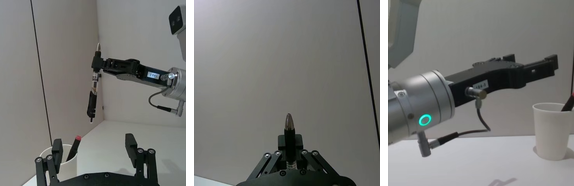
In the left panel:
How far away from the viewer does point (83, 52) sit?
66.1 cm

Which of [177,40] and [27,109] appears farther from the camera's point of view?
[177,40]

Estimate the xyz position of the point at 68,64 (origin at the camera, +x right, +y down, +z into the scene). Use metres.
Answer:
(-0.093, -0.109, 0.580)

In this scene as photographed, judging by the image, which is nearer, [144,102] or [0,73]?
[0,73]

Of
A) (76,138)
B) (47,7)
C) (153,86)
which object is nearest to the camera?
(153,86)

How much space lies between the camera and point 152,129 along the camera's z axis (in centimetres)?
74.0

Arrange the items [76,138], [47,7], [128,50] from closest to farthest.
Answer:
[76,138] → [47,7] → [128,50]

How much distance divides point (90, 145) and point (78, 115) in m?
0.133

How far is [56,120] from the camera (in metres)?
0.538

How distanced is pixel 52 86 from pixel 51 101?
0.051m

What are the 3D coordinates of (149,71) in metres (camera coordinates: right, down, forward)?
(0.101, -0.038, 0.276)

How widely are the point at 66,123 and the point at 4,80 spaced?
28.7 cm

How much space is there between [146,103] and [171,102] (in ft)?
0.349

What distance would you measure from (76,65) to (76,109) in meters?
0.183

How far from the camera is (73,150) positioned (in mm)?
350

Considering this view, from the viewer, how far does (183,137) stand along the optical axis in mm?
652

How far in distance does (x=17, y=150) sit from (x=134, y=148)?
0.365 m

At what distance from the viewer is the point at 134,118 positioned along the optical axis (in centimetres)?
78.7

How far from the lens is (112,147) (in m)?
0.599

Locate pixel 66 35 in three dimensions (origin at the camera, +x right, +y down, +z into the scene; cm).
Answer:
(-9.8, -21.1, 55.8)

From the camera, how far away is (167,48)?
2.077ft

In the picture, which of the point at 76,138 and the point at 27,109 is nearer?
the point at 76,138

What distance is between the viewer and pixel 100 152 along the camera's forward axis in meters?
0.572
